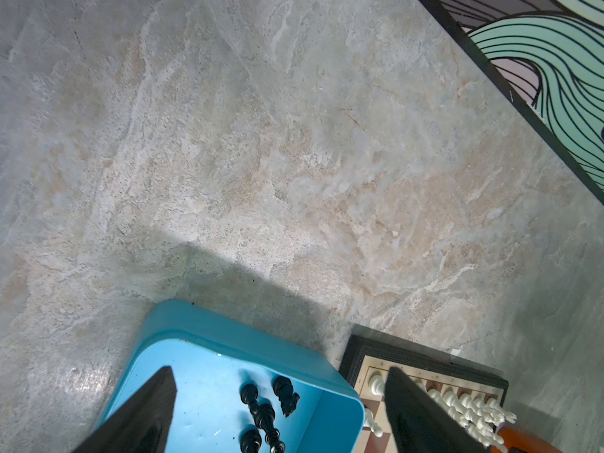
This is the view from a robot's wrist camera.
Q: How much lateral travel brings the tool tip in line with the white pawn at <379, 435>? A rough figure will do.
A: Right by 10 cm.
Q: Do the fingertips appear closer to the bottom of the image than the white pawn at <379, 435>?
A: No.
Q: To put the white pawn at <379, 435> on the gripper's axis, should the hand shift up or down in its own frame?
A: Down.
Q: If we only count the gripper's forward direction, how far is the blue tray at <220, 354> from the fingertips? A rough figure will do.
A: About 5 cm.
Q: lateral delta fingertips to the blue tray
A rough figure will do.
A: Left by 3 cm.
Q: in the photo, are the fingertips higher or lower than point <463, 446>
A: Higher.
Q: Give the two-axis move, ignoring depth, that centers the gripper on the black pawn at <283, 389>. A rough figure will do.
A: Right by 1 cm, down by 13 cm.
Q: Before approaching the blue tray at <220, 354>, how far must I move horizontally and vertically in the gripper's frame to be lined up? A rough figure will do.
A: Left by 3 cm, down by 5 cm.
